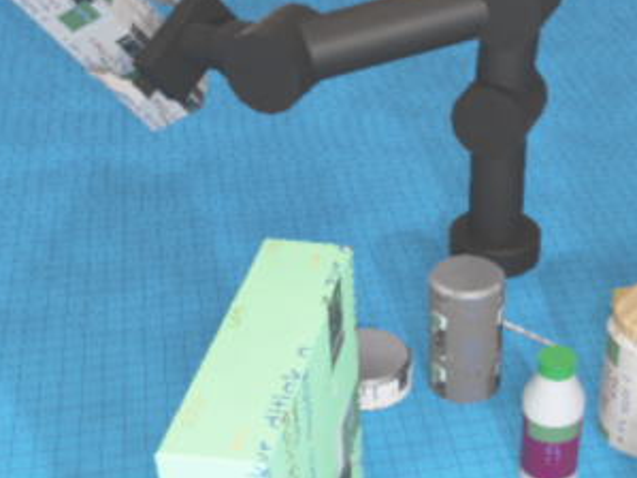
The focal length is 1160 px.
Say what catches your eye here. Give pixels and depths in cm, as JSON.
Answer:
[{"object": "can", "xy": [465, 329], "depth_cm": 98.4}, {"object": "bottle", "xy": [552, 423], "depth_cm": 88.5}]

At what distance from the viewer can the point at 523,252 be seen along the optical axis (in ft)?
3.896

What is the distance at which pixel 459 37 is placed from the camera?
1.077 meters

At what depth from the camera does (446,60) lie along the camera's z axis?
168.8 cm

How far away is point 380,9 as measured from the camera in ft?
3.513

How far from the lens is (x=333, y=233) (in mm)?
1296
